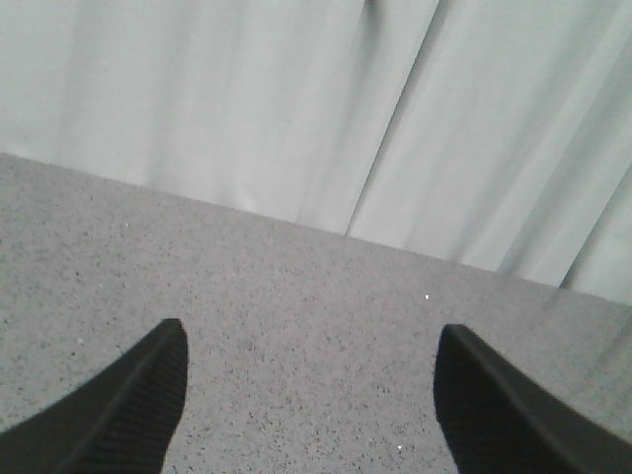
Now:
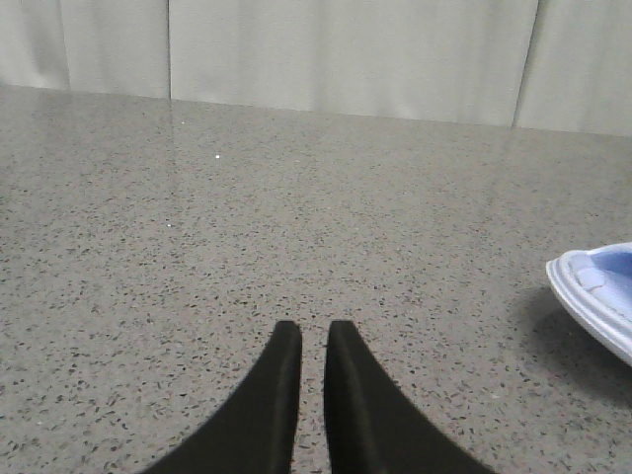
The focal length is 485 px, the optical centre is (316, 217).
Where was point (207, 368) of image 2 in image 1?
out of view
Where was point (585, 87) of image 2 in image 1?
[413, 210]
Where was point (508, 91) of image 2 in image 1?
[347, 201]
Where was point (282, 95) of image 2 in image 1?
[112, 163]
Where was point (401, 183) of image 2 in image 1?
[212, 327]
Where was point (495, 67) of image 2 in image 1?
[338, 178]
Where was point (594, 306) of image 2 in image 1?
out of view
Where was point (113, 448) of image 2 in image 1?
out of view
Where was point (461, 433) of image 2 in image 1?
out of view
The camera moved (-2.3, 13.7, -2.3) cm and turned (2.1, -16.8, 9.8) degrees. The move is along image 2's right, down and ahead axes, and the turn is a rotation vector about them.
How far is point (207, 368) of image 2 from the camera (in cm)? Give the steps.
Match in image 1: out of view, so can't triangulate
Depth by eye ≈ 21.0 cm
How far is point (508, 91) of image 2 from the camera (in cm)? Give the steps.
Match in image 1: (347, 201)
Lens distortion: small
Corrected for the turn = (347, 201) rotated by (-2.1, 16.8, -9.8) degrees = (494, 200)
Parallax in y = 200 - 91 = 109 px
Pixels from centre = 200 - 217 = -17 px
Depth = (focal length × move down - pixels from centre × move ahead) / parallax = (485 × 13.7 - (-17) × (-2.3)) / 109 = (6644.5 - 39.1) / 109 = 6605.4 / 109 = 60.6 cm
